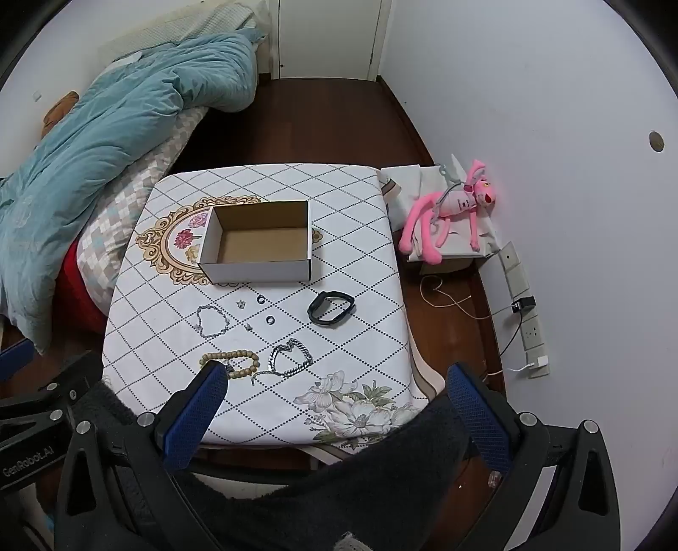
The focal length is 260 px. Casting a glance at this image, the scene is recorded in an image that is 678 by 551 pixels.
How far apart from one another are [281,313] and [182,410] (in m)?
0.35

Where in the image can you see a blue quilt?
(106,127)

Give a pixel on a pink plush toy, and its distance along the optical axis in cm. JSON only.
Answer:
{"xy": [449, 212], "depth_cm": 85.0}

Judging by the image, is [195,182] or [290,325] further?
[195,182]

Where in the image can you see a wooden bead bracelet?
(237, 360)

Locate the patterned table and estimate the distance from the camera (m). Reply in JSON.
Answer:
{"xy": [170, 339], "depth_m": 0.378}

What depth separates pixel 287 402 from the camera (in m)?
0.36

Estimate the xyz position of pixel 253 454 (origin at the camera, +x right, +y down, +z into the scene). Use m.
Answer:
(-0.256, 0.509, 0.650)

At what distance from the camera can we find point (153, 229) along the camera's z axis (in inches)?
18.40

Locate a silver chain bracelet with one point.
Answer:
(291, 359)

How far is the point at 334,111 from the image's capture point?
1.48 metres

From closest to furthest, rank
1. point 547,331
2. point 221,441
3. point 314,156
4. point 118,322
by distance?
point 221,441, point 118,322, point 547,331, point 314,156

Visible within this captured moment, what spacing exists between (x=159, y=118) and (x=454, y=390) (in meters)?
0.85

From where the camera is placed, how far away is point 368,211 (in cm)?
52.6

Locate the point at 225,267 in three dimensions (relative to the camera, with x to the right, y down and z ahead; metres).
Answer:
(-0.174, -0.032, 0.382)

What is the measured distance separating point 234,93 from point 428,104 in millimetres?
992

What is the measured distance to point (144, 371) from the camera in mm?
347

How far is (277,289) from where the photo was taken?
0.44 m

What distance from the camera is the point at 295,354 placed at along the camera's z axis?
394 mm

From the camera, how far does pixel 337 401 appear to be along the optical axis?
0.37m

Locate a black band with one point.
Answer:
(331, 308)

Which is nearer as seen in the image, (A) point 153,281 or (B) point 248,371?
(B) point 248,371

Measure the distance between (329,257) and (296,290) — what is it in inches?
3.48
